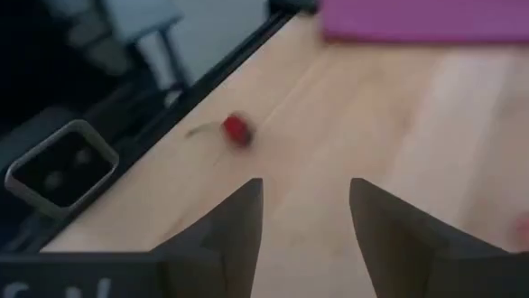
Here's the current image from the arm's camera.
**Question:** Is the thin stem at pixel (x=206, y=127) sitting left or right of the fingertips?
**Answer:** Left

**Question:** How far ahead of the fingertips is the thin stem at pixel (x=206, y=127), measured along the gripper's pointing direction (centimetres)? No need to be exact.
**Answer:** ~11 centimetres

